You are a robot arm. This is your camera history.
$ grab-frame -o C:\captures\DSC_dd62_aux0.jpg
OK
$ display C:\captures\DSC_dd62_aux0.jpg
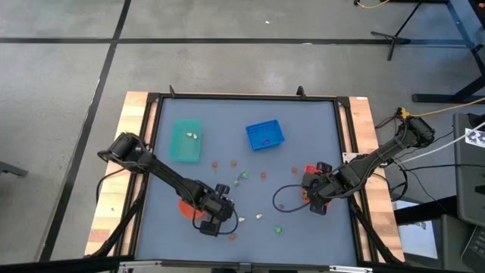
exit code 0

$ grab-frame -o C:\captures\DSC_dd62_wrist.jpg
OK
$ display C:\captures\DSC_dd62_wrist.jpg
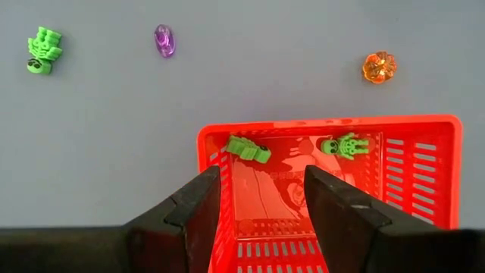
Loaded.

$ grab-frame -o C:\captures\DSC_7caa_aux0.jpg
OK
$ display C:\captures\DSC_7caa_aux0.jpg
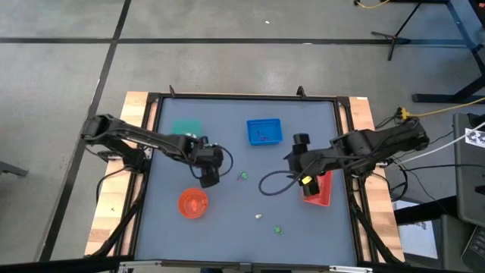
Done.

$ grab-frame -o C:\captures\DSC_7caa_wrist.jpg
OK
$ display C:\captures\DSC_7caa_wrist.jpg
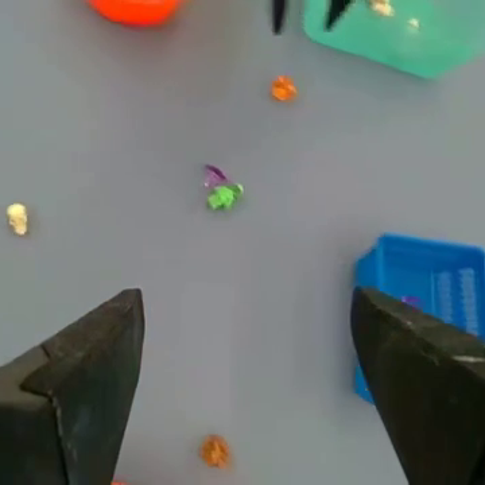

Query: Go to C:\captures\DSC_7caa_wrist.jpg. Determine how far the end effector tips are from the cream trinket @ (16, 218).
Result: 29.1 cm
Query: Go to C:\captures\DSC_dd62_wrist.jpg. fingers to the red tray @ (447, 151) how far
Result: 11.8 cm
